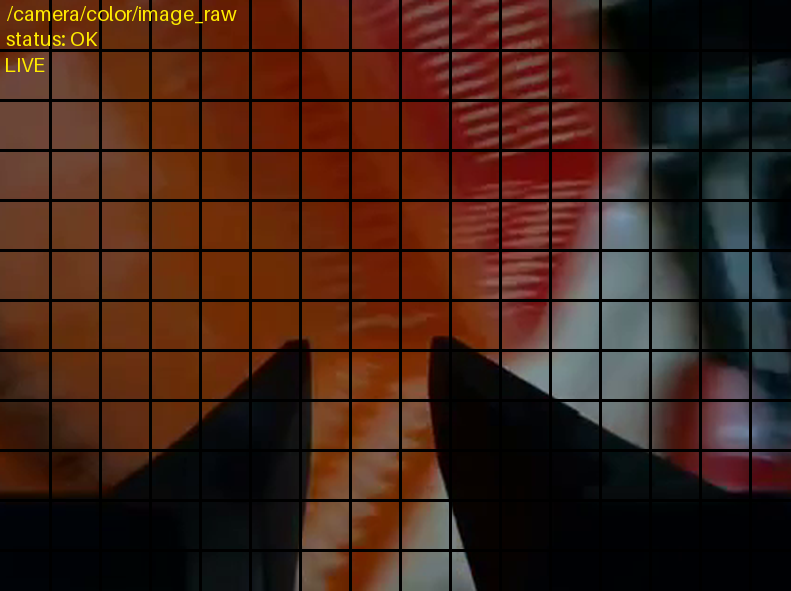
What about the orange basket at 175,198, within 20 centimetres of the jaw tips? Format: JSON {"value": true}
